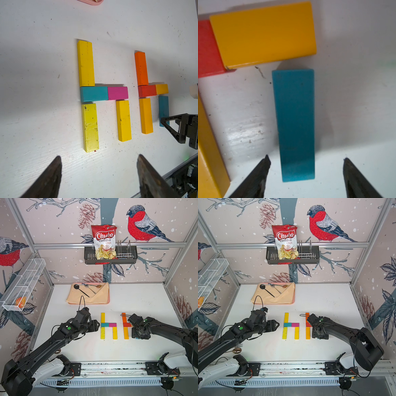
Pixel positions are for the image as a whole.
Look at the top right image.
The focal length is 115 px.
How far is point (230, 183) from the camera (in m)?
0.111
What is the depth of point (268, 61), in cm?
7.6
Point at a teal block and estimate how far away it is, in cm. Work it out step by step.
Pixel: (294, 121)
Edge pixels: (277, 126), (314, 124)
Size in the image = sqrt((314 - 277)^2 + (126 - 124)^2) = 37 px
Actual size: about 2.8 cm
Depth = focal length * actual size / size in the image = 115 * 2.8 / 37 = 8.7 cm
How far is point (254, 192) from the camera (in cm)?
7.4
